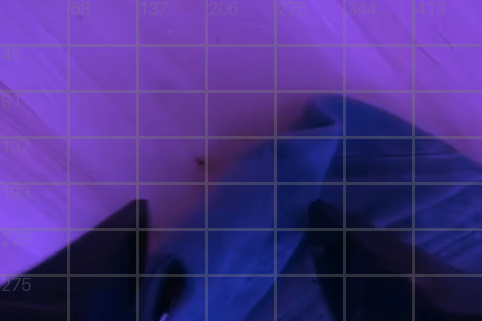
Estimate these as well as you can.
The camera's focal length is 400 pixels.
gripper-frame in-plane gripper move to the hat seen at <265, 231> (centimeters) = right by 1; down by 1
